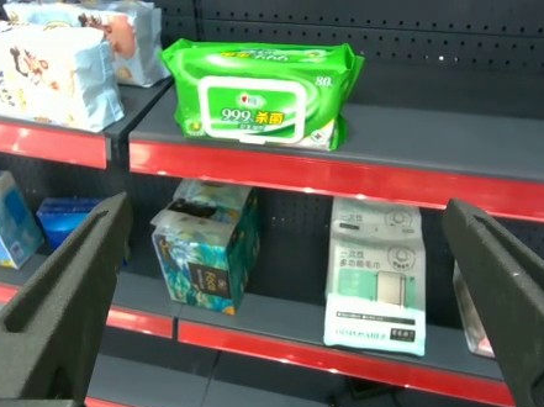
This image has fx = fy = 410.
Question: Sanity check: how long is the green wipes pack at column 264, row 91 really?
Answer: 17.8 centimeters.

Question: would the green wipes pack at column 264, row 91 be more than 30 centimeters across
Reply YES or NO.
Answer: NO

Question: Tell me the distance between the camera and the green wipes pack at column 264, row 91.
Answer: Maybe 41.7 centimeters.

